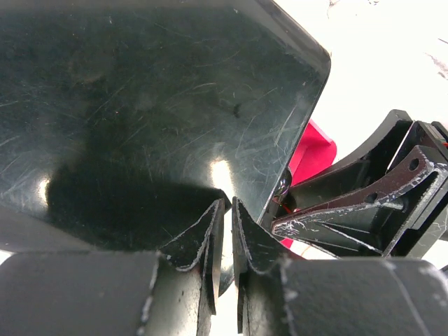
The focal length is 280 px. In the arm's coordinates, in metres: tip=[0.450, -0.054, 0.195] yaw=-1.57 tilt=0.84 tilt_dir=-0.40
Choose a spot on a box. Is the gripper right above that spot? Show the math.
Box: pixel (140, 105)
Going straight down, the gripper lands at: (220, 200)
Error right in the image ≈ -0.041 m
Error up in the image ≈ 0.052 m
Image right, in the arm's axes = (cos(yaw), sin(yaw)) = (cos(-1.57), sin(-1.57)) = (0.001, -1.000)
Image up, in the arm's axes = (-sin(yaw), cos(yaw)) = (1.000, 0.001)
Move = error right × image right + error up × image up = -0.041 × (0.001, -1.000) + 0.052 × (1.000, 0.001) = (0.052, 0.041) m
Target = tip + move = (0.450, -0.054) + (0.052, 0.041) = (0.502, -0.013) m
Distance to move = √(0.052² + 0.041²) = 0.066 m
Lined up (within 0.02 m)? 0.066 ≥ 0.02, so no
